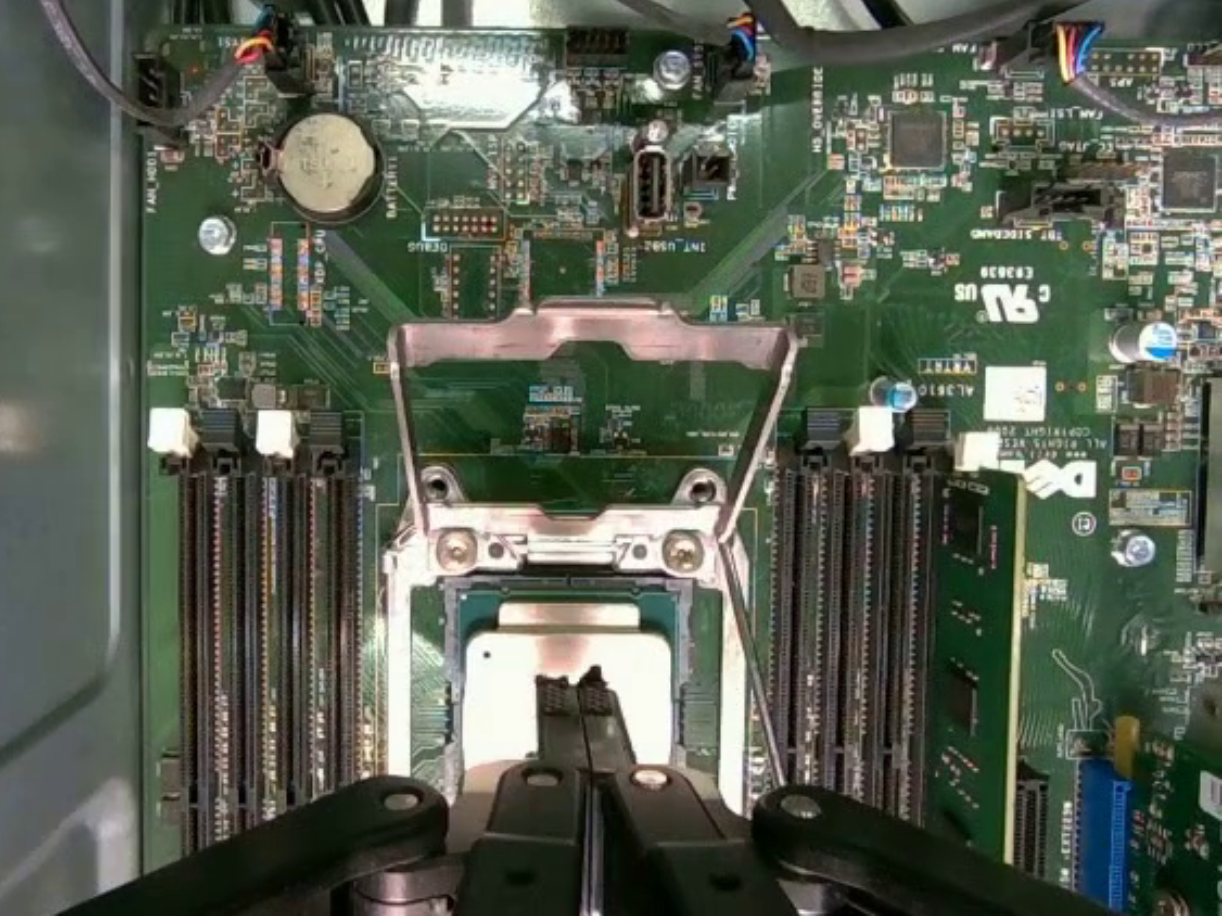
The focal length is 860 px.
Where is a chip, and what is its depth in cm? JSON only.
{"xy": [914, 129], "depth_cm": 17.9}
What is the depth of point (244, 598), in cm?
17.9
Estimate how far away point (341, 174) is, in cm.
17.4
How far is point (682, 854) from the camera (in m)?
0.092
